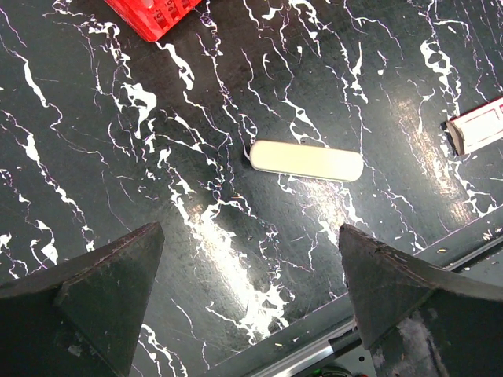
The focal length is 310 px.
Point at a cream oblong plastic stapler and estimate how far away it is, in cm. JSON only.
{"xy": [301, 160], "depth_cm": 28.1}
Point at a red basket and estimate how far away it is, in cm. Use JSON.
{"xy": [151, 17], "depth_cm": 25.9}
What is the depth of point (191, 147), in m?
0.323
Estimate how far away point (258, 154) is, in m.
0.287
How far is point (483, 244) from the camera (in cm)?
35.6
